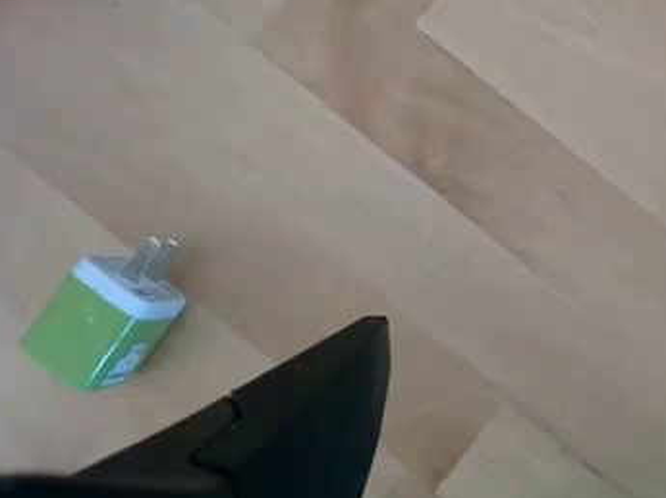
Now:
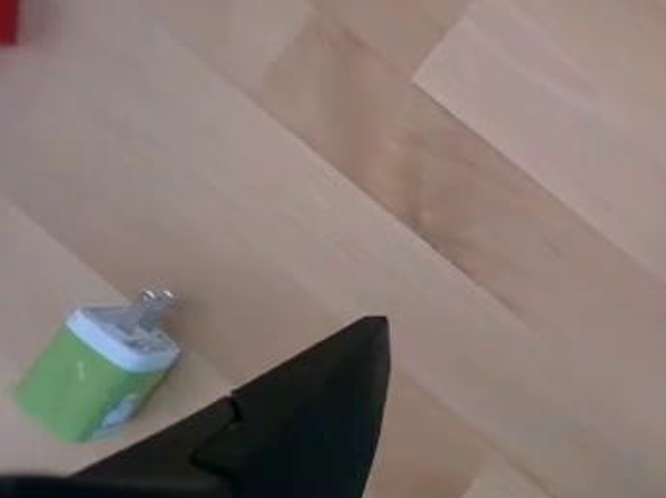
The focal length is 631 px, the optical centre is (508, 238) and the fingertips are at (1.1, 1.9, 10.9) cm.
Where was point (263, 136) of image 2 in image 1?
[267, 84]
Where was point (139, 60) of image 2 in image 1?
[139, 6]
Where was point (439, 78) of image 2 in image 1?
[444, 23]
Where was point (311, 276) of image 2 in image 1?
[319, 226]
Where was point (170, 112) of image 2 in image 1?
[172, 60]
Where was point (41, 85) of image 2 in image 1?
[39, 33]
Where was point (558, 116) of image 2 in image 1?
[566, 62]
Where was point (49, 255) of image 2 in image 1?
[52, 205]
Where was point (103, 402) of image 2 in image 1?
[112, 350]
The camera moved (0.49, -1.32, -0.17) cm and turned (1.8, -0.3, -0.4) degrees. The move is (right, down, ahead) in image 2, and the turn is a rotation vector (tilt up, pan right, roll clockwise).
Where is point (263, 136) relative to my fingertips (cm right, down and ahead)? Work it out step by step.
Match in image 1: (267, 84)
Lens distortion: small
Corrected for the turn = (267, 84) rotated by (-1.8, 0.3, 0.4) degrees = (273, 103)
Disparity in y = 103 - 136 = -33 px
Pixels from centre = 103 - 238 = -135 px
Depth = (focal length * move down - pixels from centre * move ahead) / disparity = (631 * (-1.32) - (-135) * (-0.17)) / (-33) = (-832.92 - 22.95) / (-33) = -855.87 / (-33) = 25.9 cm
Right of the camera = (x - centre x) * depth / focal length = (263 - 508) * 25.9 / 631 = -10.1 cm
Down from the camera = (y - centre y) * depth / focal length = (136 - 238) * 25.9 / 631 = -4.2 cm
From the fingertips = (right, down, depth) - fingertips = (-10.1, -4.2, 25.9) - (1.1, 1.9, 10.9) = (-11.2, -6.1, 15.0) cm
Would the fingertips close on that exact spot? no
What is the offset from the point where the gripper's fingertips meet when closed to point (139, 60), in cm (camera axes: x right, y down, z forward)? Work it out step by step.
Match in image 1: (139, 6)
Lens distortion: small
Corrected for the turn = (139, 6) rotated by (-1.8, 0.3, 0.4) degrees = (149, 26)
Disparity in y = 26 - 60 = -34 px
Pixels from centre = 26 - 238 = -212 px
Depth = (focal length * move down - pixels from centre * move ahead) / disparity = (631 * (-1.32) - (-212) * (-0.17)) / (-34) = (-832.92 - 36.04) / (-34) = -868.96 / (-34) = 25.6 cm
Right of the camera ≈ -15.1 cm
Down from the camera ≈ -7.3 cm
From the fingertips = (right, down, depth) - fingertips = (-15.1, -7.3, 25.6) - (1.1, 1.9, 10.9) = (-16.2, -9.2, 14.7) cm
Would the fingertips close on that exact spot? no
